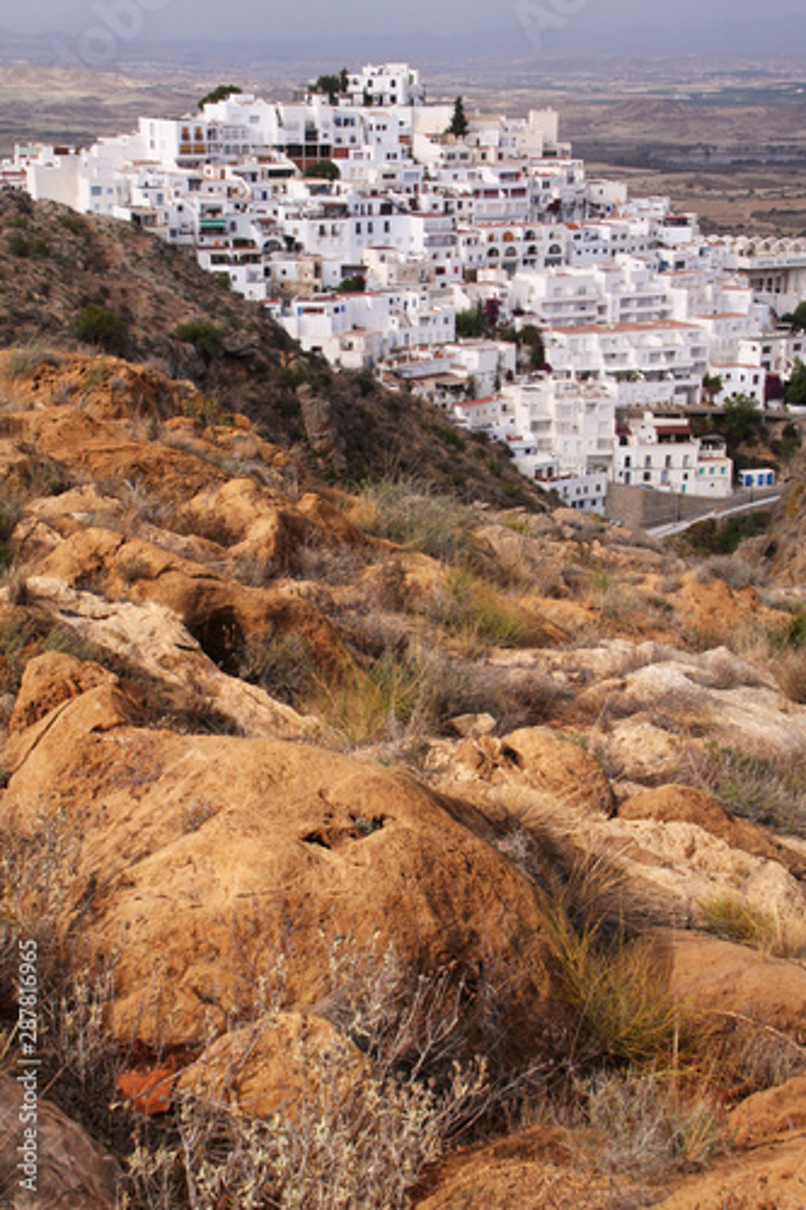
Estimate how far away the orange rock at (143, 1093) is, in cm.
182.3
